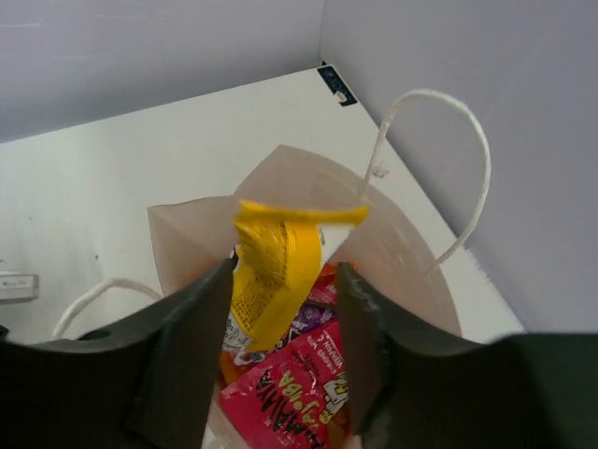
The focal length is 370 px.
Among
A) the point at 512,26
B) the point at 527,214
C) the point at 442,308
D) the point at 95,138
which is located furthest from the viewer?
the point at 95,138

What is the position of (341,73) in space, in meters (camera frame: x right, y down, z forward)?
(0.082, -0.304, 0.709)

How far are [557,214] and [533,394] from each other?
18.13 inches

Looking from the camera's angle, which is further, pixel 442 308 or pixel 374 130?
pixel 374 130

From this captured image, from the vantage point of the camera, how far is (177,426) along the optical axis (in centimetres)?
8.3

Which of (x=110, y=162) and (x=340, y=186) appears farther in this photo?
(x=110, y=162)

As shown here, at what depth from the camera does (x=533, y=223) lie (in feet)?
1.44

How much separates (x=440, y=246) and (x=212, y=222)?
0.40 m

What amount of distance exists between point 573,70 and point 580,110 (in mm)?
38

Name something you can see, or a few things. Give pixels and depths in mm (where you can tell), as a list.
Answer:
- pink packet (300, 393): 260 mm
- yellow packet (280, 270)
- white cord handle (487, 169)

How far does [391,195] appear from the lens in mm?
584

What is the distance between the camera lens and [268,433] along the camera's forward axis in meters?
0.25

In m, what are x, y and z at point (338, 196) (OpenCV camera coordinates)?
(0.030, -0.025, 0.279)

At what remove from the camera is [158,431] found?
0.246 ft

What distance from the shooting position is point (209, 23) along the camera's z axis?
60.1 centimetres

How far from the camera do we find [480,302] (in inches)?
19.97

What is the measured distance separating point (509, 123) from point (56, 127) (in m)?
0.70

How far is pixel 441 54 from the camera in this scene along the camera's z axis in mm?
479
